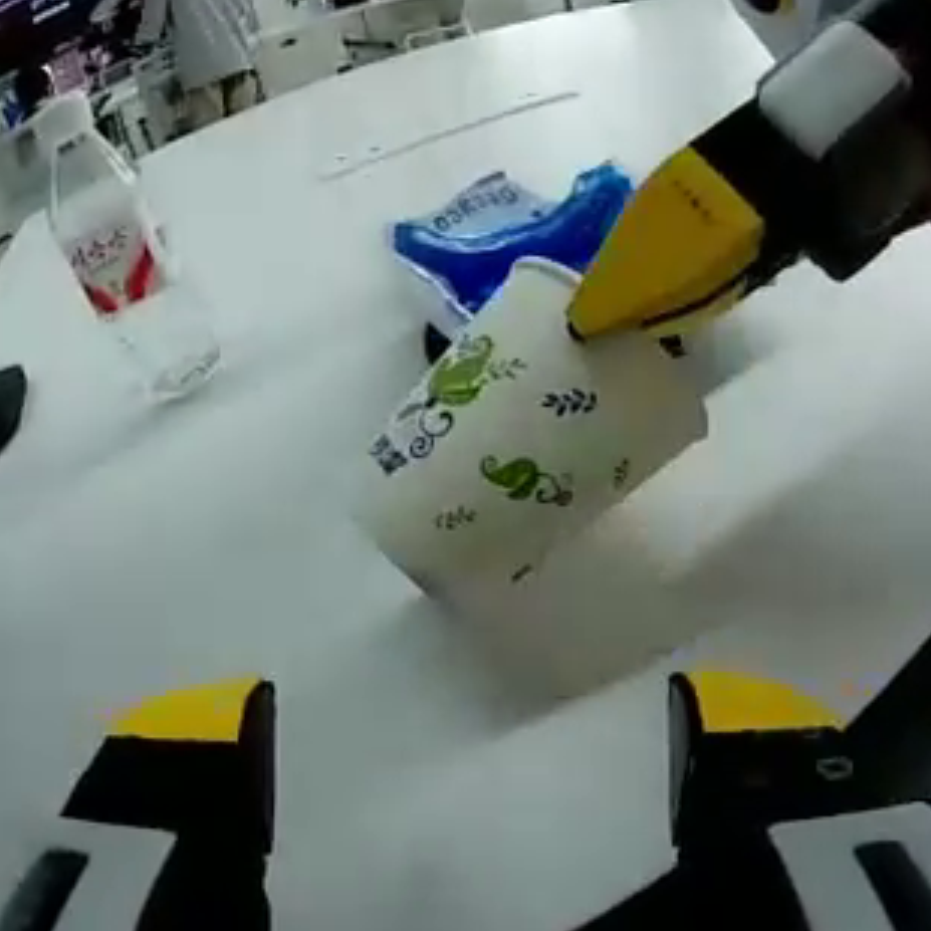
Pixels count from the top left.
**The paper cup located at x=531, y=429 width (cm)?**
~7.6 cm

